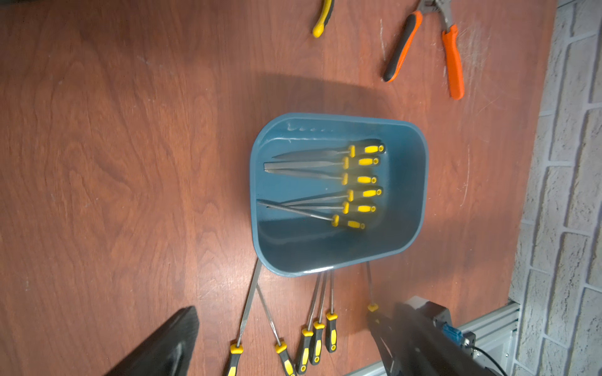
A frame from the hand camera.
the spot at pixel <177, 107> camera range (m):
0.230
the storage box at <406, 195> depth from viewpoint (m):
0.316
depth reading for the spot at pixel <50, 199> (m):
0.202
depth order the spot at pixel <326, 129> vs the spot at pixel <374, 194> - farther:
spot at pixel <374, 194>
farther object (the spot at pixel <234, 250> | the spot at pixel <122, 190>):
spot at pixel <234, 250>
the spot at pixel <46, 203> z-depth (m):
0.201
